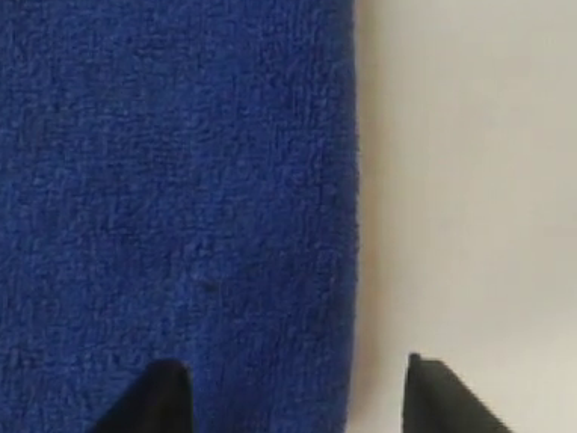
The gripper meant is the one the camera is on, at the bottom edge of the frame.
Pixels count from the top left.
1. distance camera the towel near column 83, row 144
Approx. 0.131 meters
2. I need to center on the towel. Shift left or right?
Left
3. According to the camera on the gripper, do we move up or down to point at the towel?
Up
